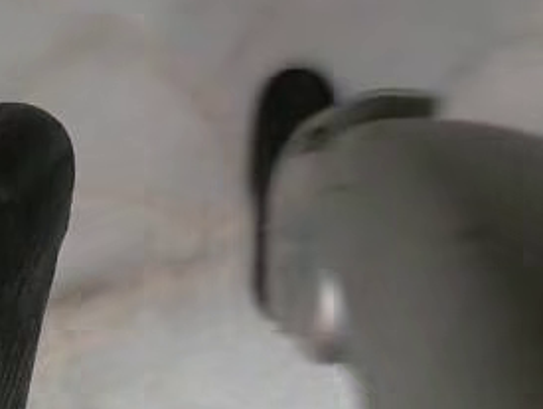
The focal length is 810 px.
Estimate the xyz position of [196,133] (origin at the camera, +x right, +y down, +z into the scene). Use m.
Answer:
(-0.055, -0.053, 0.597)

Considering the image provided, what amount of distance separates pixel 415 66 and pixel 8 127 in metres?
0.527

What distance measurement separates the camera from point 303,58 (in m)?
0.587

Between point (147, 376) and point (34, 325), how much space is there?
1.825ft

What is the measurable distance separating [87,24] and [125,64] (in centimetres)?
4.0

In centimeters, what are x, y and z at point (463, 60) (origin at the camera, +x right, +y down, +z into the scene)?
(14.3, -10.8, 59.1)

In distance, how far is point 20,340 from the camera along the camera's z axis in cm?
8.4

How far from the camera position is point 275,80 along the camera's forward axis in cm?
59.0

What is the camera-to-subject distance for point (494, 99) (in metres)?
0.598

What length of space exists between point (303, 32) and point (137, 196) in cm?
17.3

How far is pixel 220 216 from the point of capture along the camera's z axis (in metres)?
0.608

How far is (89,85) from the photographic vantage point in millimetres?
590

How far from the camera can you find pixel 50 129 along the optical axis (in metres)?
0.097

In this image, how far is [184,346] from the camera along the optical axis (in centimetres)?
62.6

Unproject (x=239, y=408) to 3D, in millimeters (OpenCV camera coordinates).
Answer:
(-24, 153, 636)

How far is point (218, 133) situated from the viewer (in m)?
0.597
